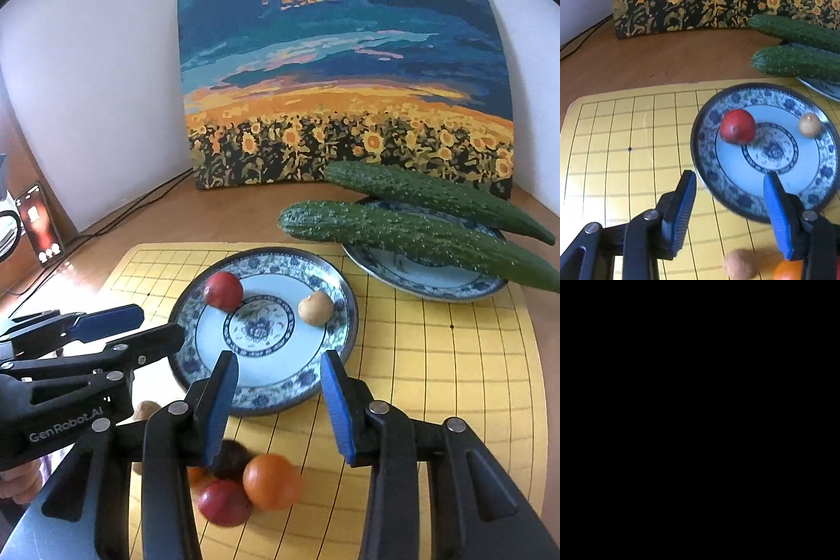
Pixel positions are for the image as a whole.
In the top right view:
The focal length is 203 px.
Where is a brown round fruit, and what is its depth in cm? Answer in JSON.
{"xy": [739, 263], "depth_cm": 10.9}
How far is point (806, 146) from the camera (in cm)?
19.2
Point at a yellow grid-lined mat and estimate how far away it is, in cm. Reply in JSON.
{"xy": [621, 149], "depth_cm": 17.3}
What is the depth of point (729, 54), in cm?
28.0
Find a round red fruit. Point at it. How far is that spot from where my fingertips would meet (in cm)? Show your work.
Where the fingertips would meet: at (727, 176), depth ≈ 13.1 cm
Round red fruit: at (737, 126), depth ≈ 16.6 cm
Forward = object depth - fingertip depth = 16.6 - 13.1 = 3.5 cm
Right of the fingertips ≈ 0.8 cm
Down from the fingertips ≈ -3.2 cm
Straight-line distance = sqrt(forward^2 + right^2 + down^2) = sqrt(3.5^2 + 0.8^2 + (-3.2)^2) = 4.8 cm
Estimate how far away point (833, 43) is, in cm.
26.6
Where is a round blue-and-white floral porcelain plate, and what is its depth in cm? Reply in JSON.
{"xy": [827, 172], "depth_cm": 17.3}
